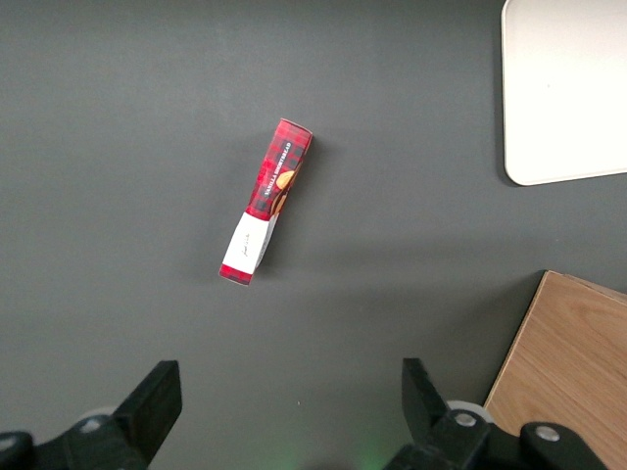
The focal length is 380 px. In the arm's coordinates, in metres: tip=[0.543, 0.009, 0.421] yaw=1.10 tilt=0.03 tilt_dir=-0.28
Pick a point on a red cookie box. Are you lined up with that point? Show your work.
Red cookie box: pixel (266, 202)
Going straight down, the gripper lands at: (304, 220)
Error right in the picture ≈ -0.042 m
Error up in the picture ≈ 0.039 m
Picture right, in the arm's axes = (cos(yaw), sin(yaw)) = (cos(1.10), sin(1.10)) = (0.454, 0.891)
Picture up, in the arm's axes = (-sin(yaw), cos(yaw)) = (-0.891, 0.454)
Move = error right × picture right + error up × picture up = -0.042 × (0.454, 0.891) + 0.039 × (-0.891, 0.454) = (-0.054, -0.020) m
New position = tip + move = (0.543, 0.009) + (-0.054, -0.020) = (0.489, -0.011) m
Distance to move = √((-0.054)² + (-0.020)²) = 0.058 m
Lined up (within 0.02 m)? 0.058 ≥ 0.02, so no
